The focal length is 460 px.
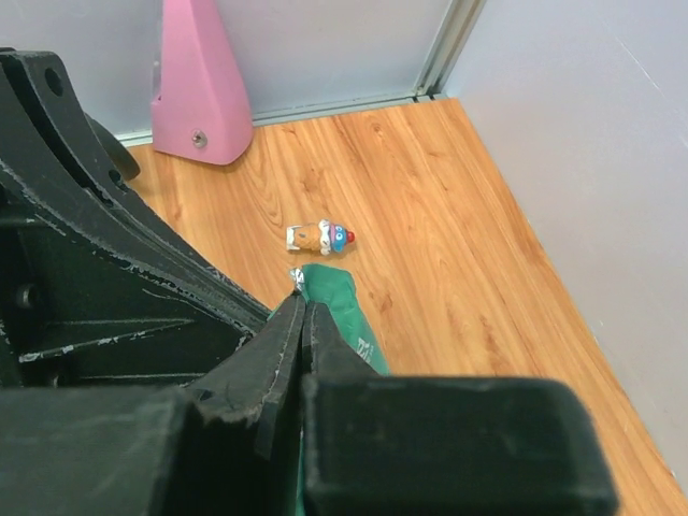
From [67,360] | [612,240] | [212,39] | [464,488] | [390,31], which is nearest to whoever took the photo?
[464,488]

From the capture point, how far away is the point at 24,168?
0.342 feet

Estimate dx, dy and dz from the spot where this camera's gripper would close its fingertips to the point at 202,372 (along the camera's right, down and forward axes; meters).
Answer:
(-0.033, 0.020, -0.003)

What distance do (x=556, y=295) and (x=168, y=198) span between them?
500 mm

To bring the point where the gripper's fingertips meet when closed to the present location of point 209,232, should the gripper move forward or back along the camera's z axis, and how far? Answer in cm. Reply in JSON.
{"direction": "forward", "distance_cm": 39.0}

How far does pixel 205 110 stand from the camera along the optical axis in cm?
51.7

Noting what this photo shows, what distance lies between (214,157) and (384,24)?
0.965 feet

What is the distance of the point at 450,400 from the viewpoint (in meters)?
0.034

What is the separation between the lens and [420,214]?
0.612 metres

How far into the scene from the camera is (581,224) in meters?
0.562

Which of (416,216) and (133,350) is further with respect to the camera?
(416,216)

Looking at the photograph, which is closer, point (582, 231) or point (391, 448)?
point (391, 448)

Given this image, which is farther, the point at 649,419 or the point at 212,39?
the point at 649,419

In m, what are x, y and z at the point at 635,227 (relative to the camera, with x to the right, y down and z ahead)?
(0.308, -0.032, 0.497)

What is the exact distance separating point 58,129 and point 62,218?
0.095ft

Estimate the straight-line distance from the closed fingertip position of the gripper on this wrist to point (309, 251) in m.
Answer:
0.408

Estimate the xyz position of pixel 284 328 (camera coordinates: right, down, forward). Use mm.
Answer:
(-15, 17, 113)

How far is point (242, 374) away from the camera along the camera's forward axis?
0.084 meters

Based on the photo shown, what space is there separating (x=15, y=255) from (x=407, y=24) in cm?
63.4

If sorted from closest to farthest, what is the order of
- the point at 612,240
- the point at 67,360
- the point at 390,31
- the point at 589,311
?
1. the point at 67,360
2. the point at 612,240
3. the point at 589,311
4. the point at 390,31

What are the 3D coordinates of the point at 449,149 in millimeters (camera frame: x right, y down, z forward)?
(152, -156, 672)

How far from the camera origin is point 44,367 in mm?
129

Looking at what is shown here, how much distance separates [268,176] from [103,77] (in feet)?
0.749

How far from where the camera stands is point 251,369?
88mm

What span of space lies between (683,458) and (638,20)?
1.486 feet

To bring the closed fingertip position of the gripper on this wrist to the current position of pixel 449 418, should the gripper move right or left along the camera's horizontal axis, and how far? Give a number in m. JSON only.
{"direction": "right", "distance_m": 0.020}

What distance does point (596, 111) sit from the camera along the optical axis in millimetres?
508
